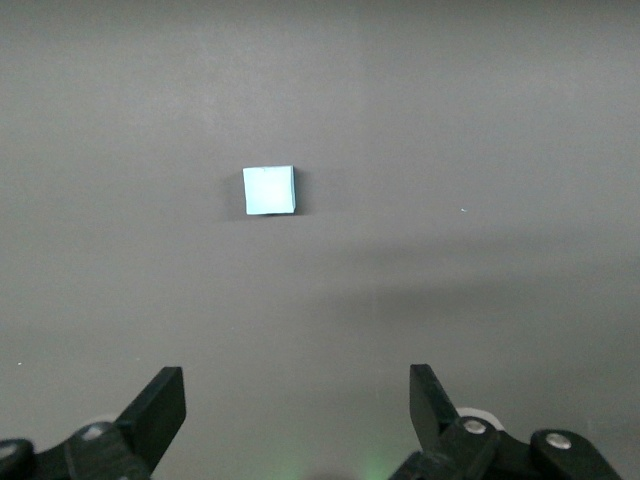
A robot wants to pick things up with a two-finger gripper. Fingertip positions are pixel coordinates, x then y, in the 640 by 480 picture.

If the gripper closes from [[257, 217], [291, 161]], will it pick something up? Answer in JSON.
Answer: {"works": true}

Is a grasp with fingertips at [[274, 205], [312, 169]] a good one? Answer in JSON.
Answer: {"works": false, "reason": "finger_hits_object"}

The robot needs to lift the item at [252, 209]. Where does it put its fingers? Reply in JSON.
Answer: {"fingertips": [[241, 189], [302, 188]]}

